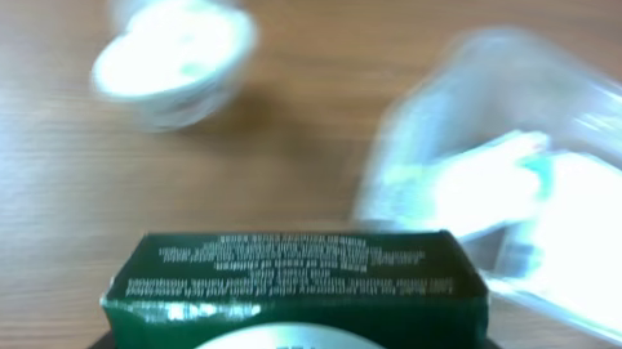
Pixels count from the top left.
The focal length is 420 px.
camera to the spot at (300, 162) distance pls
That's 289 millimetres.
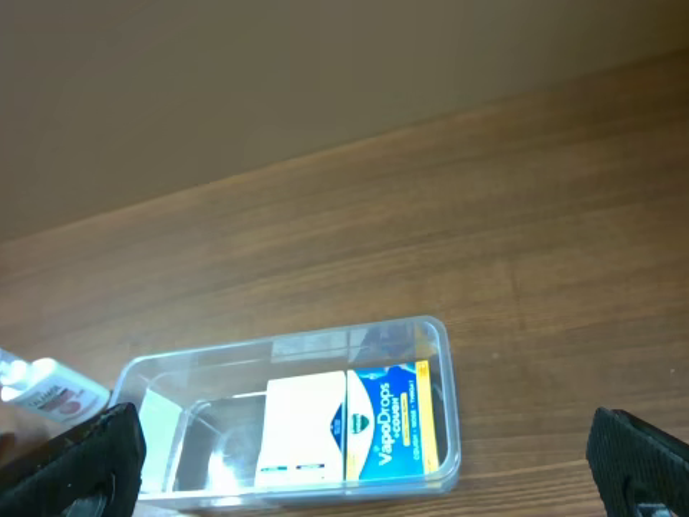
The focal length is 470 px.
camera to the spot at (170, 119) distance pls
That's 700 millimetres.
